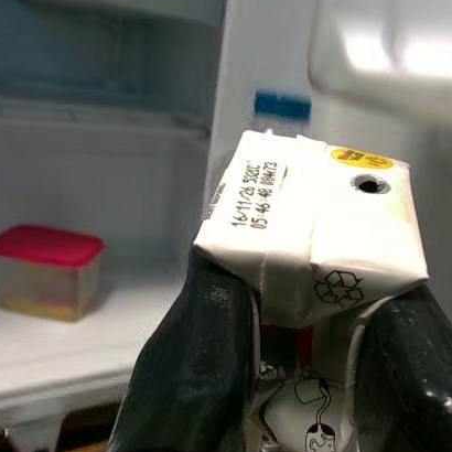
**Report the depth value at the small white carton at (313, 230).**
72 millimetres

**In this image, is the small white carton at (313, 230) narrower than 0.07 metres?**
yes

